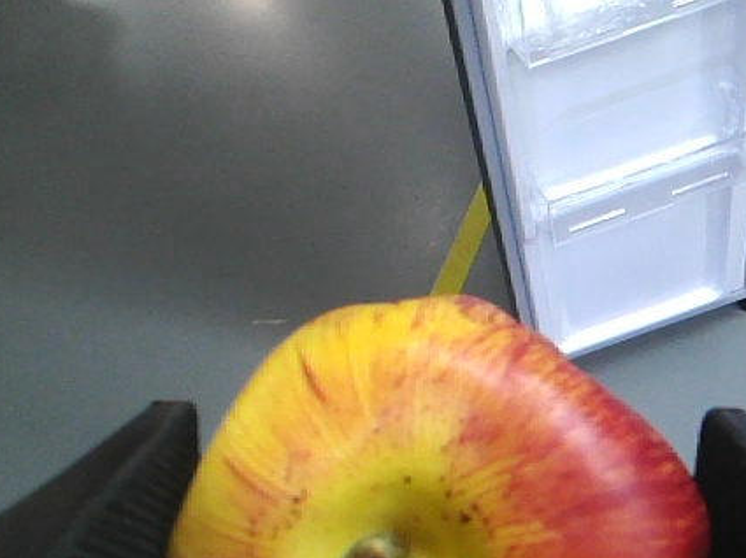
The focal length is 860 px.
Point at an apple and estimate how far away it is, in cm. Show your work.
Pixel: (429, 515)
Edge pixels: (186, 498), (699, 498)
Size in pixels = 699 − 186 = 513 px
True size ≈ 6.2 cm
Distance = focal length × true size ÷ size in pixels = 860 × 6.2 ÷ 513 = 10.4 cm
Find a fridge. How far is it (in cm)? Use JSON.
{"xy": [738, 67], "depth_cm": 102.2}
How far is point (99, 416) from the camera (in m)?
1.561
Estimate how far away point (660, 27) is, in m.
0.952
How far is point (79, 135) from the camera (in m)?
2.162
